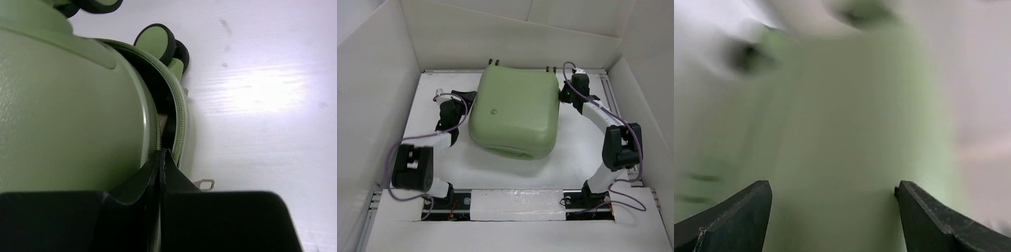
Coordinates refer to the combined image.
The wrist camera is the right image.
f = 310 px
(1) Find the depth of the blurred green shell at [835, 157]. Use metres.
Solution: 0.172 m
